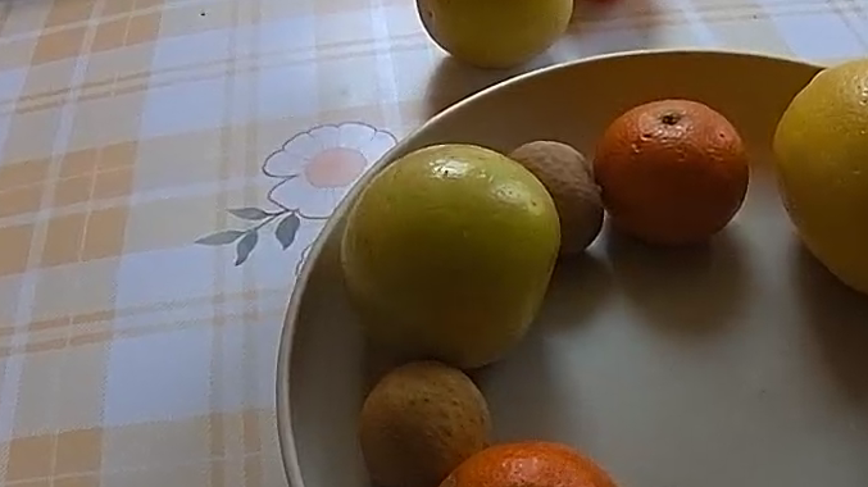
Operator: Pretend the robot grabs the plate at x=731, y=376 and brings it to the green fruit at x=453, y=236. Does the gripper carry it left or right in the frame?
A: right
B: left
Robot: B
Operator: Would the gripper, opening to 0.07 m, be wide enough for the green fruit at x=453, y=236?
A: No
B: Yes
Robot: B
